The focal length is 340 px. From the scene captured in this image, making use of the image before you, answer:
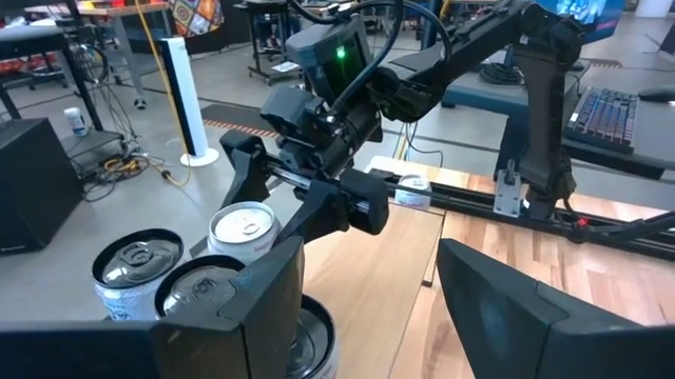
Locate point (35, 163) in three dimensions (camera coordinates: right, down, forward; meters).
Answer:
(-1.746, -0.169, 1.935)

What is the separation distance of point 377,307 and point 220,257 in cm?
21.0

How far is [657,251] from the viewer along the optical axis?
62.1cm

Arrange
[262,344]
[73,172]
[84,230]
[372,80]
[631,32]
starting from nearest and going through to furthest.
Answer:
[262,344] → [372,80] → [84,230] → [73,172] → [631,32]

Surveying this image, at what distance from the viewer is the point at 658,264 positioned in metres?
0.611

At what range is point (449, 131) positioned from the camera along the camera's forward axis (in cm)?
315.8

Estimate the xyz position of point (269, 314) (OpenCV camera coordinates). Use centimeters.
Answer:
(-1.5, 2.5, 7.2)

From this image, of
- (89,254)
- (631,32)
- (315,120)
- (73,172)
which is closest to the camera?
(315,120)

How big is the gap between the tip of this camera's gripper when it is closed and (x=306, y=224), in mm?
189

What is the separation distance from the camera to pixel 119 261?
8.53 inches

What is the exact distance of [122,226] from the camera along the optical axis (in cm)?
209.4

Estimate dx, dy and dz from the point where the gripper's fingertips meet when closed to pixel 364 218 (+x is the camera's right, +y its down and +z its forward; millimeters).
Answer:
(11, 3, 194)

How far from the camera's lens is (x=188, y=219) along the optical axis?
2.143m

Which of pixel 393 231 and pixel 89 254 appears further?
pixel 89 254

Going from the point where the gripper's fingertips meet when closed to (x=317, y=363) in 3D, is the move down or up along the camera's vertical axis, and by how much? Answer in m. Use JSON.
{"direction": "down", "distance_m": 0.062}

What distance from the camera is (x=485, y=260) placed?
0.283 feet

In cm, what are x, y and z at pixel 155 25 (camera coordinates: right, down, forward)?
(-221.2, -200.8, 405.2)

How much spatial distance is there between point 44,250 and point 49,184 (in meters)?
0.393

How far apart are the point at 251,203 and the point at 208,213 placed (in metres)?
2.039

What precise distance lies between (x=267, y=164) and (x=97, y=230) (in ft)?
7.326

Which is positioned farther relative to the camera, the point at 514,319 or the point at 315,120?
the point at 315,120

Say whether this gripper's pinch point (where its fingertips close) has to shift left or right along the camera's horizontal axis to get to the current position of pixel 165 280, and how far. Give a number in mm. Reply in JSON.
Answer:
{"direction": "left", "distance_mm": 113}

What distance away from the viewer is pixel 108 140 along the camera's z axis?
112.28 inches

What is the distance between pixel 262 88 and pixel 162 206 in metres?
2.425

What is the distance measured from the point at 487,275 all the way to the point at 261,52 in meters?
5.607

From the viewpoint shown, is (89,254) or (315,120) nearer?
(315,120)

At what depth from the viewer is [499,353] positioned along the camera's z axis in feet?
0.240
